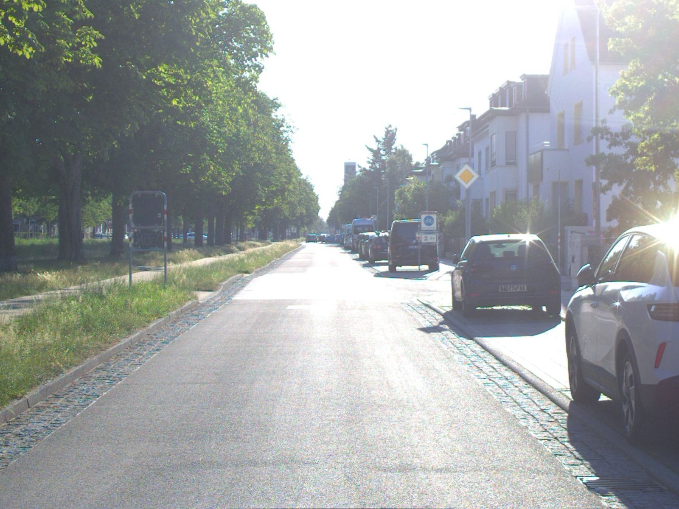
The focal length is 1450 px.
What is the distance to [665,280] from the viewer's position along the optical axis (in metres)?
10.4

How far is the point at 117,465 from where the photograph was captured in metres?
9.97

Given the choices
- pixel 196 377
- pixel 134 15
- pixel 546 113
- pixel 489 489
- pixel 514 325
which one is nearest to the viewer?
pixel 489 489

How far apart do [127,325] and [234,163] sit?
4785 centimetres

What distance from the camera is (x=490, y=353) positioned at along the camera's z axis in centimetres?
1929

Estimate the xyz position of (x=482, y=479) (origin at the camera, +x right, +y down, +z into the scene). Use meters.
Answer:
(0.92, 1.43, 9.35)

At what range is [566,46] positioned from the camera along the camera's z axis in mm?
60294

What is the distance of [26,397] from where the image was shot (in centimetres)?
1308

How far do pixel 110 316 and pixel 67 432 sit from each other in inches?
390

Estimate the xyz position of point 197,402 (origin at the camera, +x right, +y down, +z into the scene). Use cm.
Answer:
(-131, 136, 1346)

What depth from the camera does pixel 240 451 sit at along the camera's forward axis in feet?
34.1

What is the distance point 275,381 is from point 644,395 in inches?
215

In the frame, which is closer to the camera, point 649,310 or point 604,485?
point 604,485

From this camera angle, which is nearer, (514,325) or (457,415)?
(457,415)

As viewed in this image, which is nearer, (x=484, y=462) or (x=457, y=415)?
(x=484, y=462)

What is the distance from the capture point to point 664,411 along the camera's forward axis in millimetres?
10108

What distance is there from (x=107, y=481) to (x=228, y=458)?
108cm

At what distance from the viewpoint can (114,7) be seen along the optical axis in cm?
3593

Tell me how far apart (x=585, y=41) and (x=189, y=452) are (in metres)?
48.8

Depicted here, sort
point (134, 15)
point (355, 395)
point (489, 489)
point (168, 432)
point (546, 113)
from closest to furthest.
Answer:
point (489, 489), point (168, 432), point (355, 395), point (134, 15), point (546, 113)

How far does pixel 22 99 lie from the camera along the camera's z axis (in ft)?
104

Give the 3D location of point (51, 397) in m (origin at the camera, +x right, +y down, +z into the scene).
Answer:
(-2.73, 1.35, 13.78)

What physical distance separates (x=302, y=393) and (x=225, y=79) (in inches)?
1484
